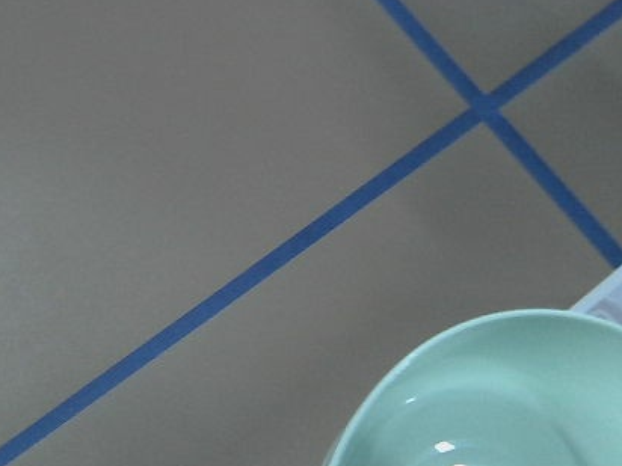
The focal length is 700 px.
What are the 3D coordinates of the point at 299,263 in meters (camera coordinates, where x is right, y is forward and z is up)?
(-0.006, 0.375, -0.016)

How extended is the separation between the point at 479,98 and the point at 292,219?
11.9cm

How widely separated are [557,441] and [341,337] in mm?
152

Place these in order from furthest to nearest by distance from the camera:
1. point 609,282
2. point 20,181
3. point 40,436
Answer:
point 20,181
point 40,436
point 609,282

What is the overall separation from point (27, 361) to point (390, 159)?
229 millimetres

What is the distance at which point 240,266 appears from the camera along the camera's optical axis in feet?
1.24

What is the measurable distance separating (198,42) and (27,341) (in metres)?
0.20

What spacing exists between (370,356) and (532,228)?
0.341 feet

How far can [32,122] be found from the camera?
41.0cm

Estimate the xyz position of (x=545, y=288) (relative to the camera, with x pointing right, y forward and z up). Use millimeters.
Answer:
(115, 356, -27)

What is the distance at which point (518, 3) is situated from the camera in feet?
1.26

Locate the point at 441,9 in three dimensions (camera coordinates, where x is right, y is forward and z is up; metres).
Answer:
(0.072, 0.390, 0.124)

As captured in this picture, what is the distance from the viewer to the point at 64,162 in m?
0.40

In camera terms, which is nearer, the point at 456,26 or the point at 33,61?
the point at 456,26

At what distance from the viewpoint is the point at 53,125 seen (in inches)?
16.07

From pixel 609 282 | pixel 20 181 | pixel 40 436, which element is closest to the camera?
pixel 609 282

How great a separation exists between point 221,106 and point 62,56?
0.353 ft

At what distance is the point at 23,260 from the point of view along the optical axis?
0.40 m

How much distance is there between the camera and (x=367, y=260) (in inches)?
14.58

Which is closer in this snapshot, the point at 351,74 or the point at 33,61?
the point at 351,74

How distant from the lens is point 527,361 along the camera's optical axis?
0.22 metres

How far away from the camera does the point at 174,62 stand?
40.5 cm

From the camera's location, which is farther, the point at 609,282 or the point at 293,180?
the point at 293,180
